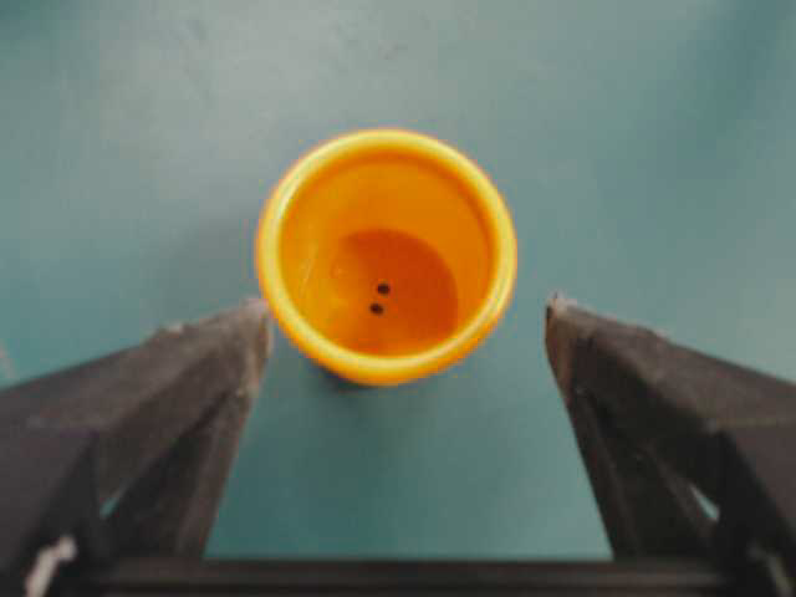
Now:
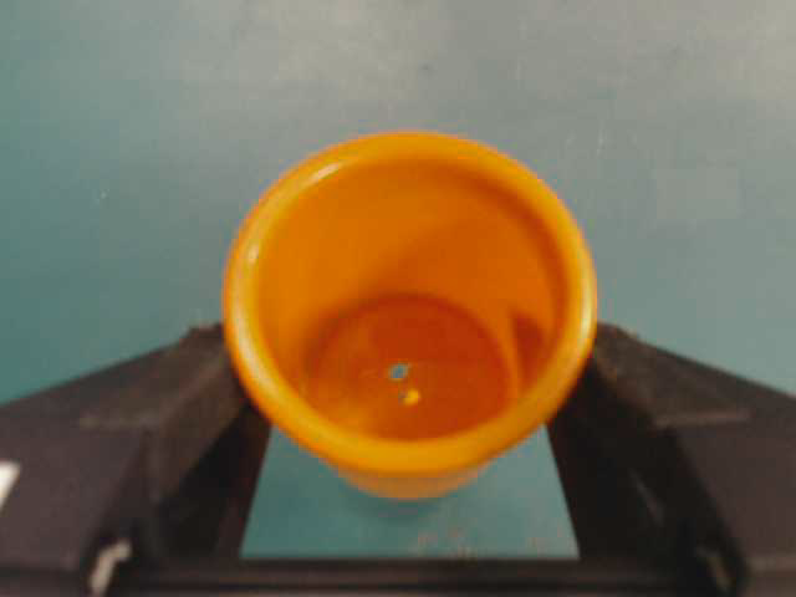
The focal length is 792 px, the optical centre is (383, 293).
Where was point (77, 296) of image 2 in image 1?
out of view
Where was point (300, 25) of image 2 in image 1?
out of view
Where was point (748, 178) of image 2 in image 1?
out of view
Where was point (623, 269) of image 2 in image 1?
out of view
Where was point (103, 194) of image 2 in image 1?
out of view
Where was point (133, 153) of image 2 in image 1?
out of view
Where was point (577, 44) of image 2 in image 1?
out of view
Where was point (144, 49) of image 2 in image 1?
out of view
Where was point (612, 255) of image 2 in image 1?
out of view
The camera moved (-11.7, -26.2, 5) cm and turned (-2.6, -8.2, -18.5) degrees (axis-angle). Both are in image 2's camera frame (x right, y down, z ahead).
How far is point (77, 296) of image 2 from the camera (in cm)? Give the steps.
In image 1: out of view, so can't triangulate
Depth by eye ≈ 25.6 cm
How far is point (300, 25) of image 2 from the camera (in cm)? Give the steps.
In image 1: out of view, so can't triangulate
Depth by eye ≈ 27.5 cm
